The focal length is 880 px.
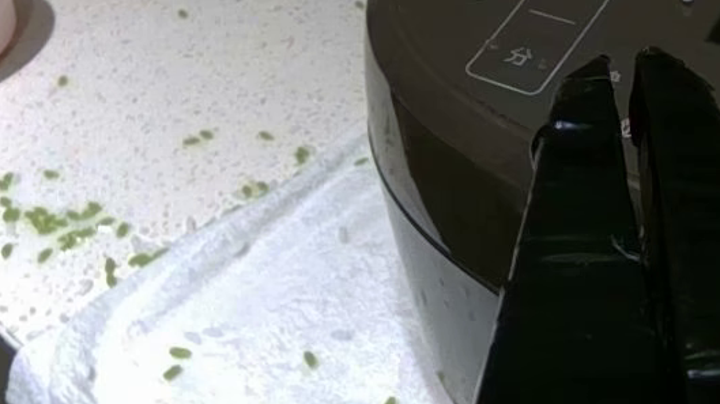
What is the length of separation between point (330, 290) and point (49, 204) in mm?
161

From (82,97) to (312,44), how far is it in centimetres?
12.7

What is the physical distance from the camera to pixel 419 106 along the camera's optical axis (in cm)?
19.4

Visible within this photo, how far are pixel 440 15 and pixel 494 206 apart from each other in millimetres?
51

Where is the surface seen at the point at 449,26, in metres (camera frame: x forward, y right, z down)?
(0.202, 0.020, -0.040)

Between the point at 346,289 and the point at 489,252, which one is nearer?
the point at 489,252

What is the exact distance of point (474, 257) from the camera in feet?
0.650

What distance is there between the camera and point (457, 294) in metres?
0.216

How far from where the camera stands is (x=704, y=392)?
74 millimetres

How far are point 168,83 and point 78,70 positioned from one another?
58 mm

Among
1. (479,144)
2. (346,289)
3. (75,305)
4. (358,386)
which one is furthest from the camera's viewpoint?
(75,305)

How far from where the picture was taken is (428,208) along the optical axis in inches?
8.08

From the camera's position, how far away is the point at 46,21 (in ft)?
1.920

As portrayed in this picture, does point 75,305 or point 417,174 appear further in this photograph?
point 75,305

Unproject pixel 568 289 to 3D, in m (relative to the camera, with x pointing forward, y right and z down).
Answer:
(0.090, 0.021, 0.009)

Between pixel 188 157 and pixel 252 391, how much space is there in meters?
0.154

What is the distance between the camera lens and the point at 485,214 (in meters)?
0.186

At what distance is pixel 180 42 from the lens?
0.550 metres

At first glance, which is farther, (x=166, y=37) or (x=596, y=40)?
(x=166, y=37)

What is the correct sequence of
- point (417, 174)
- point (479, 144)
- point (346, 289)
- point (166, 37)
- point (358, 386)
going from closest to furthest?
point (479, 144)
point (417, 174)
point (358, 386)
point (346, 289)
point (166, 37)

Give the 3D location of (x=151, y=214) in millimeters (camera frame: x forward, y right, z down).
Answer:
(459, -96, 5)

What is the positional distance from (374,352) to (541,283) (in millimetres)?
284

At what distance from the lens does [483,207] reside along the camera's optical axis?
0.185 metres
